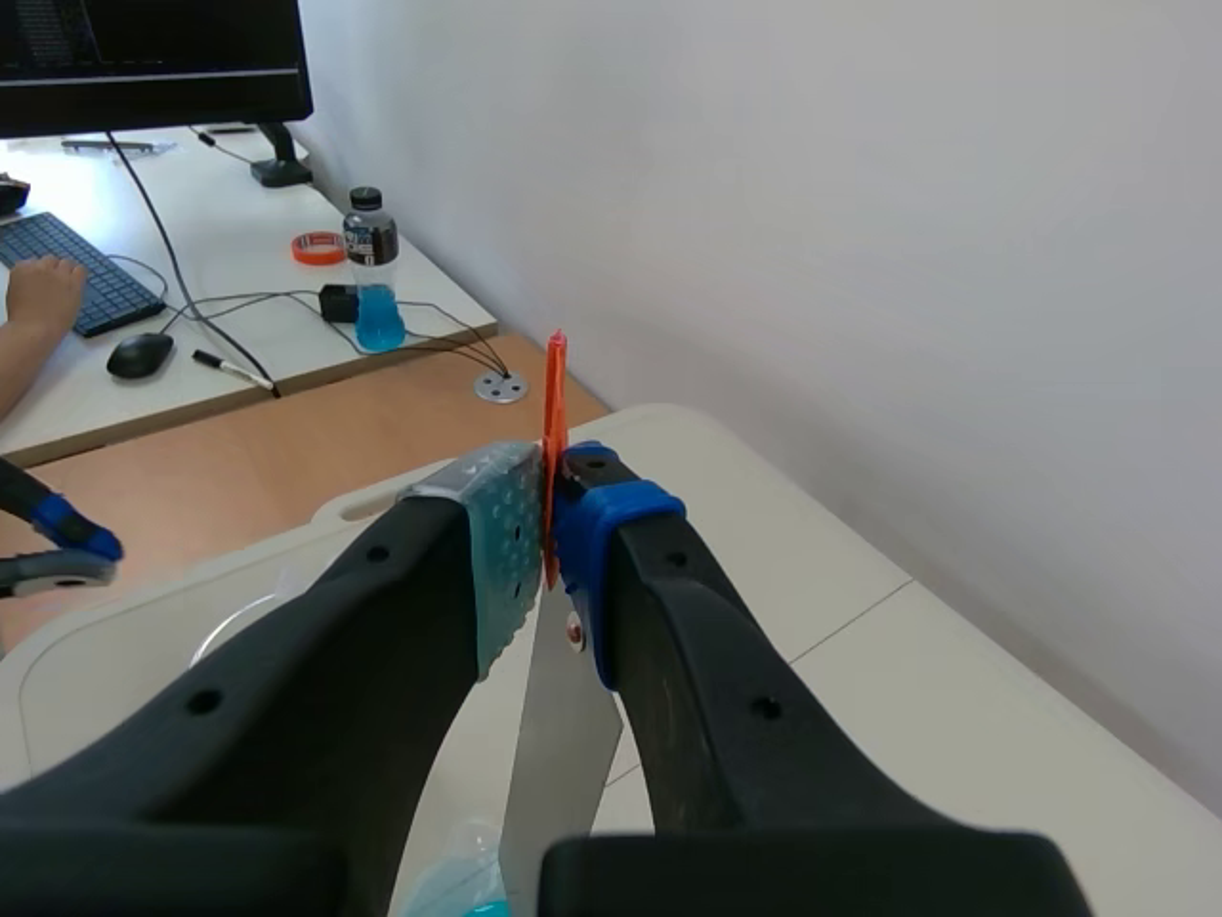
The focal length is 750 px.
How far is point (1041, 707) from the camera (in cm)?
46.7
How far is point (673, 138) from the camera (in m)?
0.770
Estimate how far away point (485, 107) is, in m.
1.027
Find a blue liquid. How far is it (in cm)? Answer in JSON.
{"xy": [379, 323], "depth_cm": 106.8}
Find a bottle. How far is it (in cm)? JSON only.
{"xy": [371, 234], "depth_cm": 96.4}
